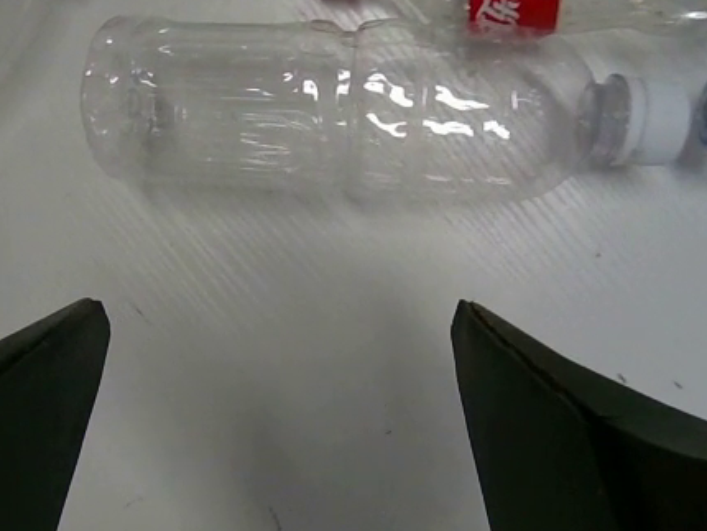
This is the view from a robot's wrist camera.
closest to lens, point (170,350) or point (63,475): point (63,475)
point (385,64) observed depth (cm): 27
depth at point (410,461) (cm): 28
